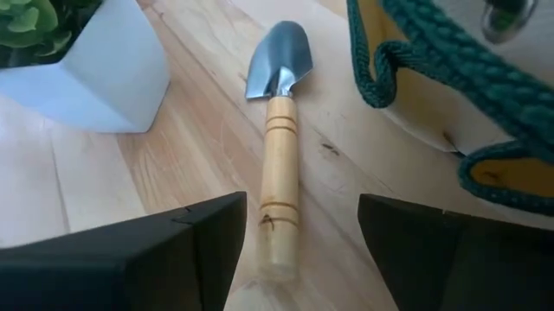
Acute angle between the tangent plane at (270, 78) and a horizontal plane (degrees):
20
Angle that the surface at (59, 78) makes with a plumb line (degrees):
7
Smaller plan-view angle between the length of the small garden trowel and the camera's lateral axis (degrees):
85
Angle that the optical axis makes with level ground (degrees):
58
